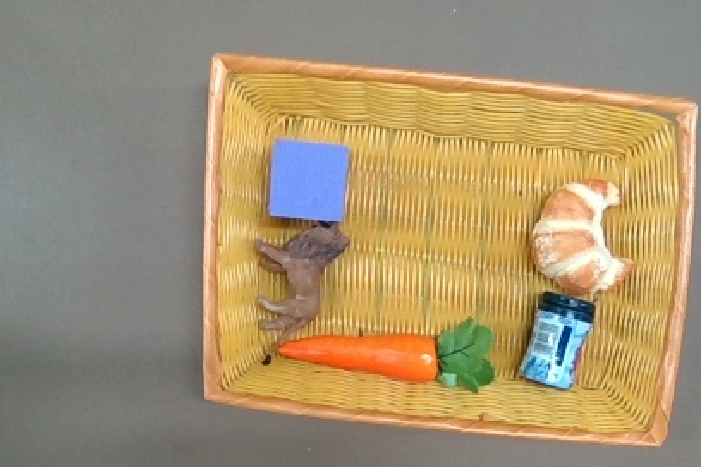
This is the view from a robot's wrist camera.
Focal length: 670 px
Question: Which vertical rule-of-thirds line is the yellow basket at pixel (459, 158) farther from: right or left?
Answer: left

Question: If the wrist turned the camera toward the croissant, would it be turning right or left?
Answer: right

